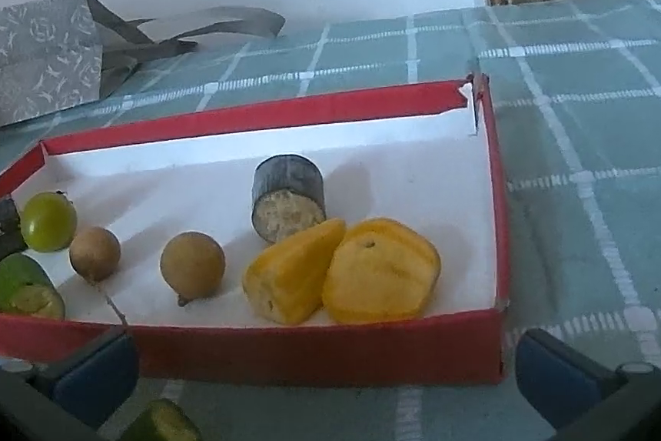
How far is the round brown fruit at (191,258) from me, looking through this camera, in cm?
24.8 centimeters

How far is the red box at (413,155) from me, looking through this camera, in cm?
32.7 centimeters

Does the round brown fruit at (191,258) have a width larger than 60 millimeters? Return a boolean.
false

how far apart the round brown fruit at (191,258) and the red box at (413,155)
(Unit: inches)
5.7 inches

